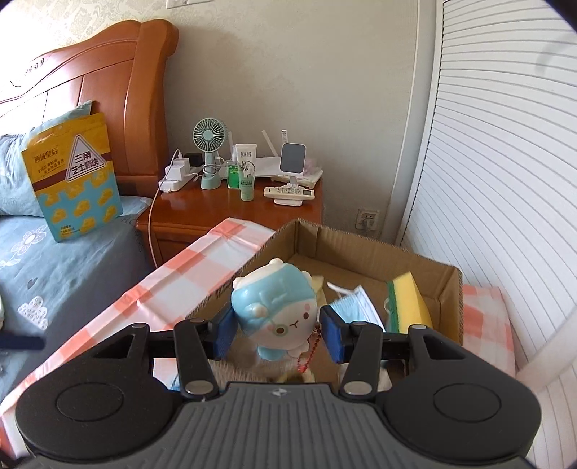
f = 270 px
farther item, the cardboard box at pixel (443,284) vs pixel (298,174): Pixel (298,174)
farther item, pixel (109,275) vs pixel (310,104): Pixel (310,104)
farther item, pixel (352,329) vs pixel (449,194): Pixel (449,194)
farther item, pixel (331,52) vs pixel (356,400): Pixel (331,52)
